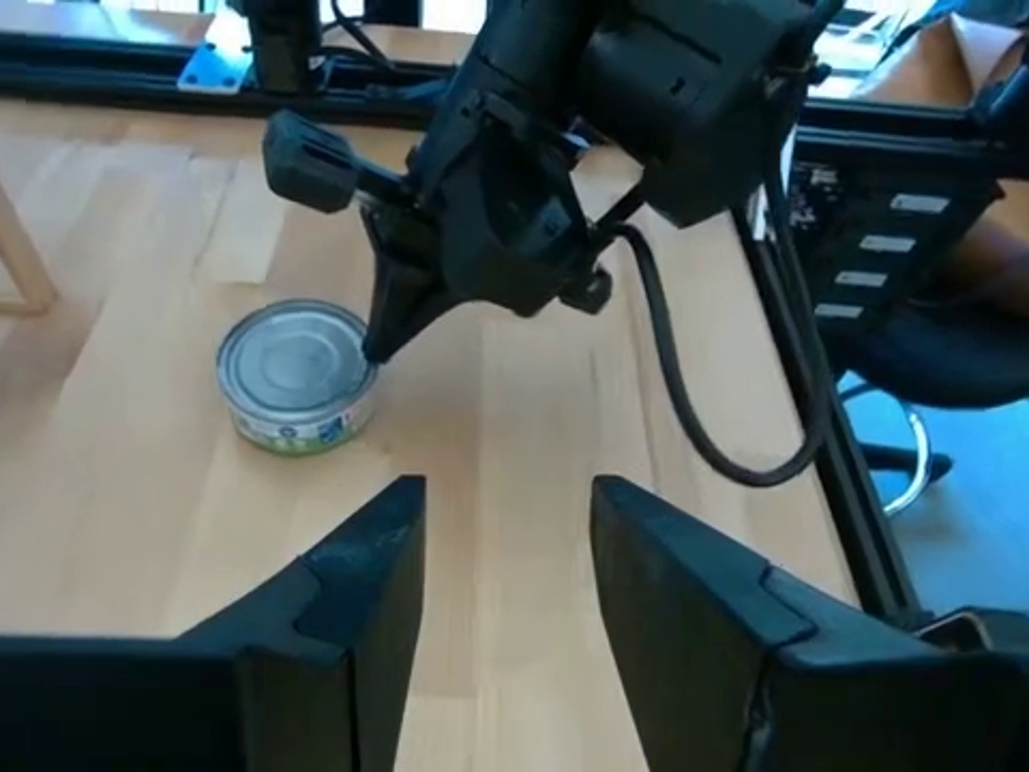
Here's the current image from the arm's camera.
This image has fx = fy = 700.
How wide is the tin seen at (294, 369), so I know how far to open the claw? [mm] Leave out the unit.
72
